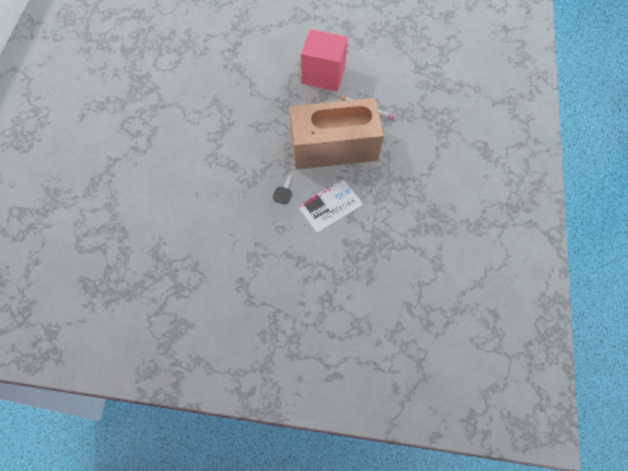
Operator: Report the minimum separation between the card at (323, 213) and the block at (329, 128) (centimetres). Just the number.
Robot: 3
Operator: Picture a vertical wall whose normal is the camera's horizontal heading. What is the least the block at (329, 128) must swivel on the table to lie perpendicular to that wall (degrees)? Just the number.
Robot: 82
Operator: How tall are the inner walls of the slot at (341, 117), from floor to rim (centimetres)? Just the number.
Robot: 2
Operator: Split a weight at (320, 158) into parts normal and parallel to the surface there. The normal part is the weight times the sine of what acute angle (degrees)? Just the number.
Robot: 0
